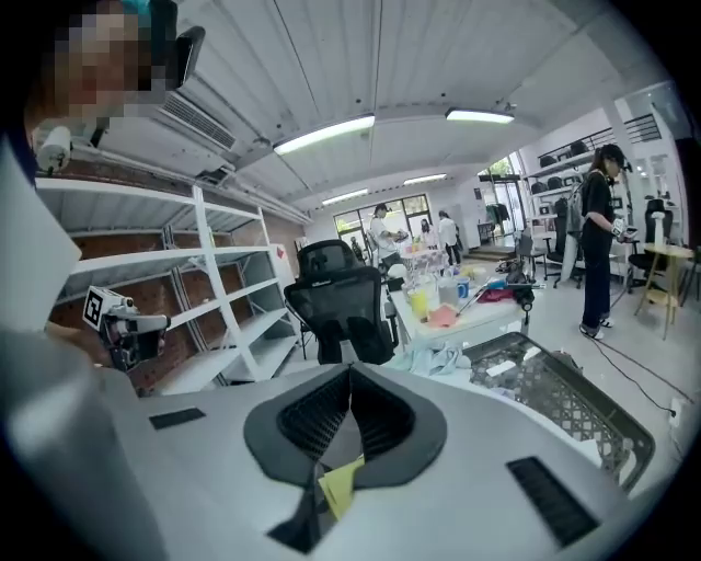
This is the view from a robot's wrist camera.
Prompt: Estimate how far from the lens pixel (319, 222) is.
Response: The estimated depth of pixel (319, 222) from the camera is 4.81 metres.

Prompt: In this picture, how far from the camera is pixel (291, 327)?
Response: From the lens, pixel (291, 327) is about 2.14 metres away.

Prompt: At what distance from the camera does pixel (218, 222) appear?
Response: In camera coordinates, pixel (218, 222) has a depth of 1.52 metres.

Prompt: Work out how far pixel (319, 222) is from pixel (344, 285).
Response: The real-world distance between pixel (319, 222) and pixel (344, 285) is approximately 4.53 metres.

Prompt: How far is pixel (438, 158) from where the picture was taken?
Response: From where the picture was taken, pixel (438, 158) is about 3.15 metres away.

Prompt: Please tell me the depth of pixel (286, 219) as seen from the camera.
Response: Pixel (286, 219) sits 4.28 metres from the camera.

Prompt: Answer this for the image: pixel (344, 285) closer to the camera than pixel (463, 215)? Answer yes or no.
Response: yes

